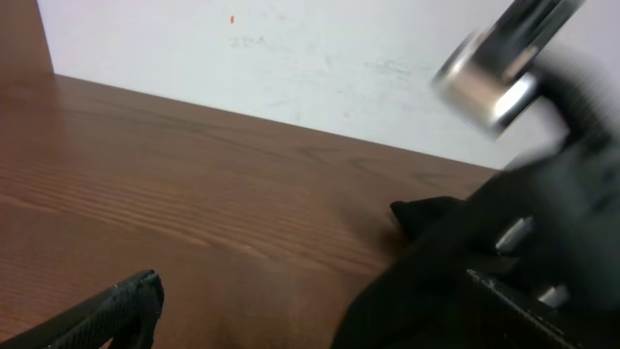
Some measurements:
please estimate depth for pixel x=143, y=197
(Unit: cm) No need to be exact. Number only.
36
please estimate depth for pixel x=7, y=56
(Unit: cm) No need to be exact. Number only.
54
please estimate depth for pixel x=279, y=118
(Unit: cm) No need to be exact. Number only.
61
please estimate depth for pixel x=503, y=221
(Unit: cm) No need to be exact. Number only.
10
